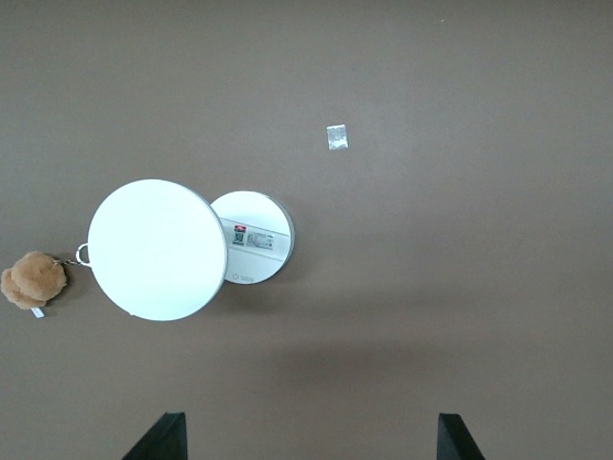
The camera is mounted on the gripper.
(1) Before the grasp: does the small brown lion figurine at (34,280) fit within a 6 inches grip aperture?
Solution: yes
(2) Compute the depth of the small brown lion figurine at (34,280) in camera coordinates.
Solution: Looks like 21.2 inches.
